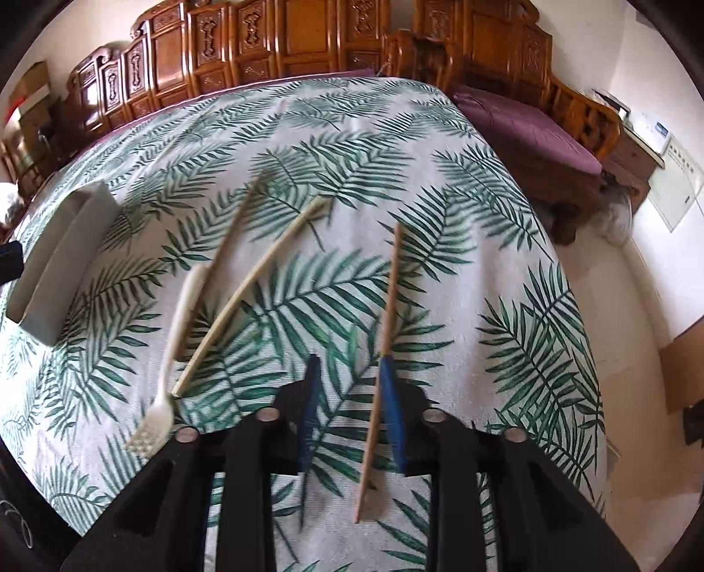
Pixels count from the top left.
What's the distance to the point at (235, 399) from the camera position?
About 0.142 meters
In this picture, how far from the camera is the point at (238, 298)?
About 0.176 meters
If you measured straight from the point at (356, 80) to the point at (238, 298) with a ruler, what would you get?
About 0.535 meters
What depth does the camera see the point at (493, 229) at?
About 0.213 meters
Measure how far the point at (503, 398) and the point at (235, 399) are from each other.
About 0.163 meters
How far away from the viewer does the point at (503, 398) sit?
About 0.140 meters
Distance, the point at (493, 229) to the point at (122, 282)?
About 0.345 meters
